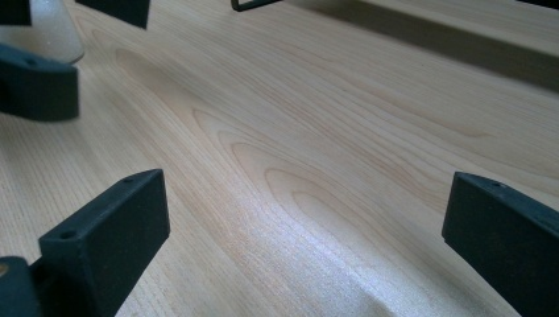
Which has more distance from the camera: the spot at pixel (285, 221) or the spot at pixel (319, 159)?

The spot at pixel (319, 159), by depth.

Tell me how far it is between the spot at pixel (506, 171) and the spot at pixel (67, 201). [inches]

Straight line: 10.1in.

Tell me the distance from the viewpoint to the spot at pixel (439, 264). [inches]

About 5.3in.

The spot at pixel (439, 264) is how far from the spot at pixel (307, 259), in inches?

Around 2.5in, point to point.

